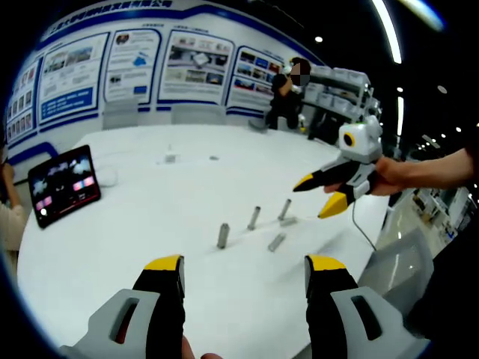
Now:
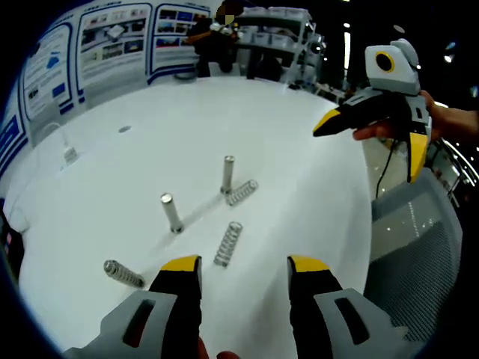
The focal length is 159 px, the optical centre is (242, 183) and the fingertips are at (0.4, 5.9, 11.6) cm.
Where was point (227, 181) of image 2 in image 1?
[283, 213]
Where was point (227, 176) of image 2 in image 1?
[284, 210]
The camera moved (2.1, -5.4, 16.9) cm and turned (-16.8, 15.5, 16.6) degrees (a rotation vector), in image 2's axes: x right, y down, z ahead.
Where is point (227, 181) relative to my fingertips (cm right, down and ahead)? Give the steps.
Same point in image 1: (283, 213)
Lens distortion: too large to triangulate
Estimated depth ≈ 20.7 cm
Right of the camera ≈ -1.8 cm
Down from the camera ≈ -0.2 cm
Offset = (right, down, depth) − fingertips = (-1.8, -0.2, 20.7) − (0.4, 5.9, 11.6) = (-2.2, -6.1, 9.1) cm
Between the fingers? no
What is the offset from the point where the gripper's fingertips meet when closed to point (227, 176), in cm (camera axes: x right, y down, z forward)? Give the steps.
Same point in image 1: (284, 210)
Lens distortion: too large to triangulate
Estimated depth ≈ 20.0 cm
Right of the camera = (x − centre x) × depth / focal length = (227 − 242) × 20.0 / 159 = -1.9 cm
Down from the camera = (y − centre y) × depth / focal length = (176 − 183) × 20.0 / 159 = -0.9 cm
Offset = (right, down, depth) − fingertips = (-1.9, -0.9, 20.0) − (0.4, 5.9, 11.6) = (-2.3, -6.8, 8.4) cm
Between the fingers? no
